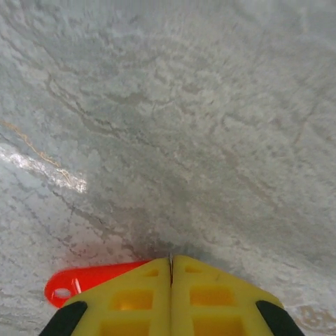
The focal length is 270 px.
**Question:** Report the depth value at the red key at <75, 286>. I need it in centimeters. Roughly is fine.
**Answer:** 10 cm

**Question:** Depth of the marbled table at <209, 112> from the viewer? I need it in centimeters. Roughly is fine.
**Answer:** 9 cm

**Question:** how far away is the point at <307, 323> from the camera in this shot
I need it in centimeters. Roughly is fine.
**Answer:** 12 cm

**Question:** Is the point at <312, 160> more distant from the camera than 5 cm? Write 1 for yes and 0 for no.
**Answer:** 1

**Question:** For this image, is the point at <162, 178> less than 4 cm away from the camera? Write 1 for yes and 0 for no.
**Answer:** 0

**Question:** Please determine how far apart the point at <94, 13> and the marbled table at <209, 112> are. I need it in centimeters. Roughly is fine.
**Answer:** 5 cm

